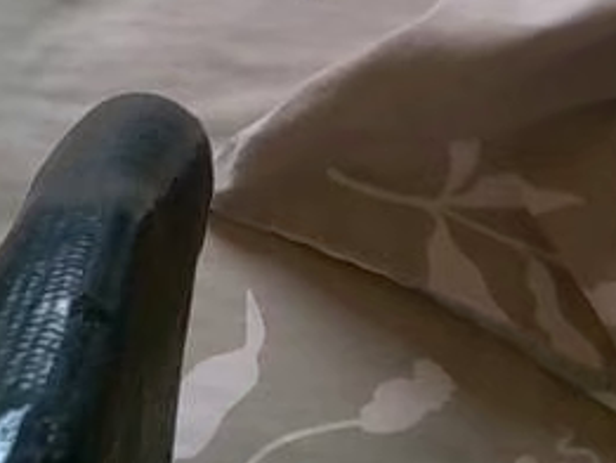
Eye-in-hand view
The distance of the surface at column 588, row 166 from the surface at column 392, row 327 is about 76 millimetres.
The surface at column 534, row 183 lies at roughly 254 millimetres from the camera.
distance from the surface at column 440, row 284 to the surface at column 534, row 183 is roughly 42 millimetres
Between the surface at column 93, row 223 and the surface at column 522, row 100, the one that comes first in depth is the surface at column 93, row 223.
